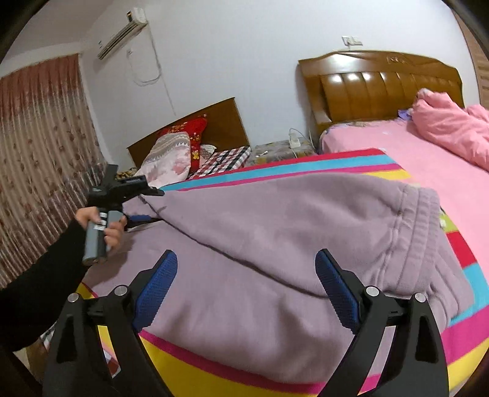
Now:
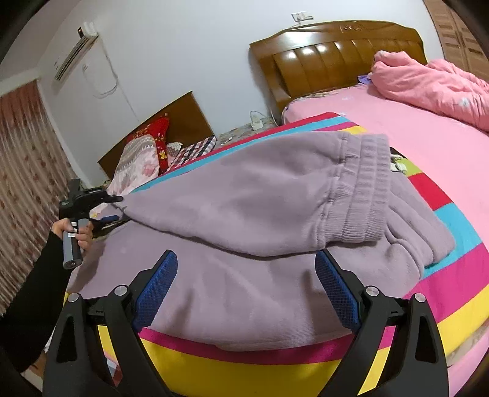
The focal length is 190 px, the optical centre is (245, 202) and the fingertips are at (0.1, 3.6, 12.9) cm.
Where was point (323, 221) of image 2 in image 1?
[383, 271]
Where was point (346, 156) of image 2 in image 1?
[404, 209]
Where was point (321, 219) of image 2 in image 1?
[381, 269]
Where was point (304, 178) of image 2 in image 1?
[367, 225]
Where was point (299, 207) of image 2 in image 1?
[361, 252]
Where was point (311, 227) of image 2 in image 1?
[372, 275]
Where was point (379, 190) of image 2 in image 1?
[430, 249]
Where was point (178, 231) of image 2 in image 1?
[224, 249]
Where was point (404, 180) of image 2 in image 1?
[444, 238]
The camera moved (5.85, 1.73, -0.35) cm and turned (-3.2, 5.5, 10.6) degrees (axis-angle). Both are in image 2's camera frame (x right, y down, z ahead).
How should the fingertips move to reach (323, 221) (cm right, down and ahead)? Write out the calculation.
Same point in image 1: (383, 271)
Lens distortion: too large to triangulate
Estimated depth ≈ 15.6 cm
Right of the camera ≈ 6.8 cm
Down from the camera ≈ 1.6 cm
Offset = (right, down, depth) − fingertips = (6.8, 1.6, 15.6) − (0.1, 3.6, 12.9) = (6.7, -2.0, 2.7) cm
Between the fingers? no
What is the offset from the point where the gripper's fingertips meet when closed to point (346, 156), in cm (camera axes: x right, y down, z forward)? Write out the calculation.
Same point in image 1: (404, 209)
Lens distortion: too large to triangulate
Estimated depth ≈ 18.0 cm
Right of the camera ≈ 10.9 cm
Down from the camera ≈ -5.0 cm
Offset = (right, down, depth) − fingertips = (10.9, -5.0, 18.0) − (0.1, 3.6, 12.9) = (10.8, -8.6, 5.1) cm
Between the fingers? no
